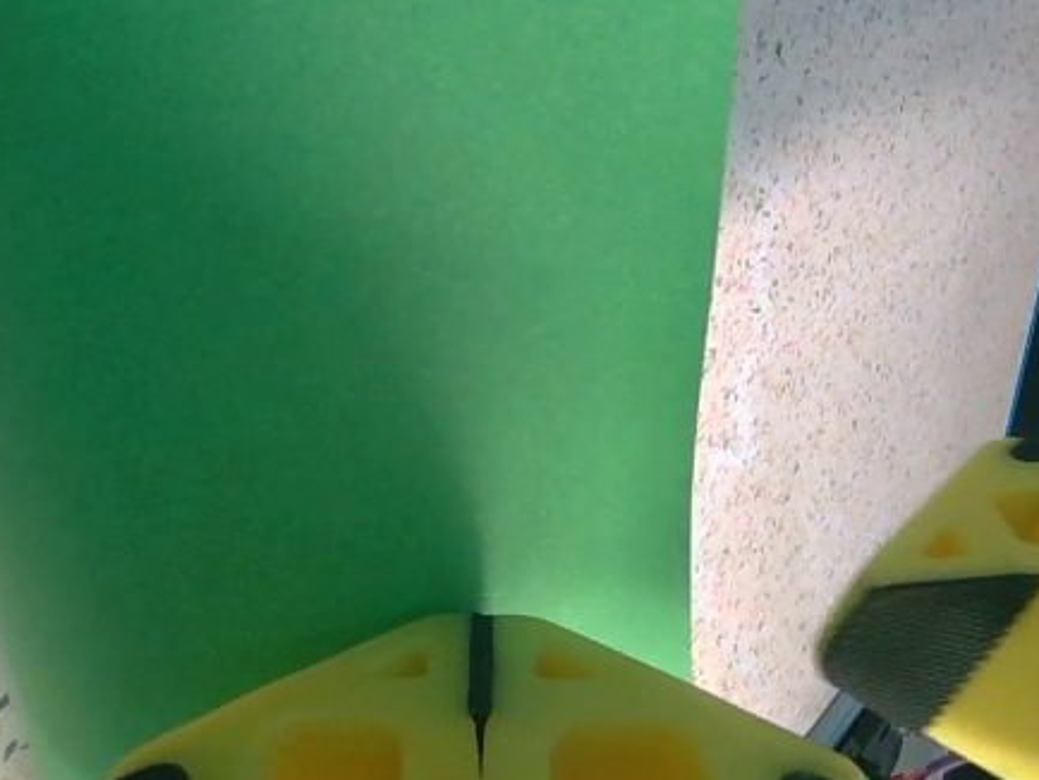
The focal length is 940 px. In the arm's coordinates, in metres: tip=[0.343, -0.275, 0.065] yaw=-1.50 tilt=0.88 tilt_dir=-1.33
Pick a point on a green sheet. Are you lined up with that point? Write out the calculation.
Green sheet: pixel (286, 84)
Where the gripper would land, going straight down: (346, 588)
Offset right in the picture ≈ -0.001 m
Offset up in the picture ≈ 0.056 m
Picture right, in the arm's axes = (cos(yaw), sin(yaw)) = (cos(-1.50), sin(-1.50)) = (0.071, -0.997)
Picture up, in the arm's axes = (-sin(yaw), cos(yaw)) = (0.997, 0.071)
Move = offset right × picture right + offset up × picture up = -0.001 × (0.071, -0.997) + 0.056 × (0.997, 0.071) = (0.056, 0.005) m
Target = tip + move = (0.343, -0.275) + (0.056, 0.005) = (0.399, -0.270) m
Length of the move = √(0.056² + 0.005²) = 0.056 m
Lined up (within 0.02 m)? 0.056 ≥ 0.02, so no
